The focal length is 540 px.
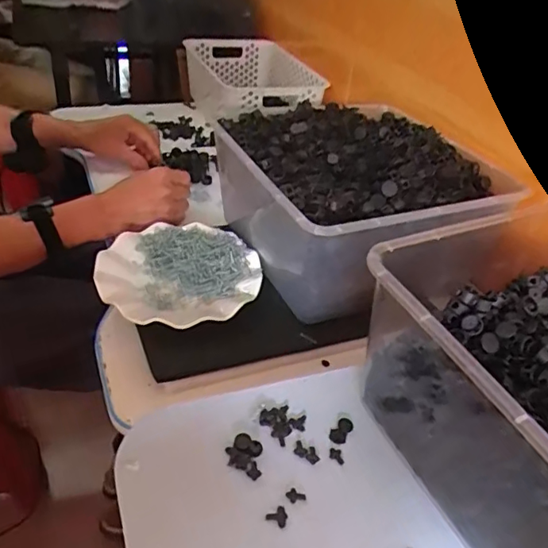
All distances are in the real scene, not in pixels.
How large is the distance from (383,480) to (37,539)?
84.3 cm

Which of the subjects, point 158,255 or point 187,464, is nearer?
point 187,464

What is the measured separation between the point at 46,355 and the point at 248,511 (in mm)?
518

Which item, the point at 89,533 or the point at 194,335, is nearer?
the point at 194,335

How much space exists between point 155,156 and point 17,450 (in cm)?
59.7

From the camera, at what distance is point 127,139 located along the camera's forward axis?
2.800 ft

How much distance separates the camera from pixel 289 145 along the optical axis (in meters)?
0.682

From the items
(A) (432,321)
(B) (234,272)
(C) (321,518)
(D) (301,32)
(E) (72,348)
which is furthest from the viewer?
(D) (301,32)

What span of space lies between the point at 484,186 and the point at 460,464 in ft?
1.258

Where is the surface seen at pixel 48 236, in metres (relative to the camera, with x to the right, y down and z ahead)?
(-0.278, -0.047, 0.670)

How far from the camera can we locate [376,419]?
437 mm

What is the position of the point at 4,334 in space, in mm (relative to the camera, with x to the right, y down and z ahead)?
(-367, 83, 740)

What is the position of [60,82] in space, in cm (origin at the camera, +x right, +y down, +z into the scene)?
(-58.4, -52.6, 148.7)

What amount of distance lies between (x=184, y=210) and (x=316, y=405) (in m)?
0.404

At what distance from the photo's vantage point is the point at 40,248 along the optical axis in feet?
2.201

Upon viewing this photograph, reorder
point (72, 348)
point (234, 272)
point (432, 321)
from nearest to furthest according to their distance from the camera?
point (432, 321) → point (234, 272) → point (72, 348)

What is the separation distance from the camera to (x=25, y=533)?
981 mm

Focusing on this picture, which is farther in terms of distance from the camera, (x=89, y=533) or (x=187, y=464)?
(x=89, y=533)

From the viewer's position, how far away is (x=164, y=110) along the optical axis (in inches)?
42.21

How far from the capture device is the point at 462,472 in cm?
36.6

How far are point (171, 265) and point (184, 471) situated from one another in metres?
0.293

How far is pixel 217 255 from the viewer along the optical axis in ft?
2.124

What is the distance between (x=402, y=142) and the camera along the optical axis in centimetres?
65.7
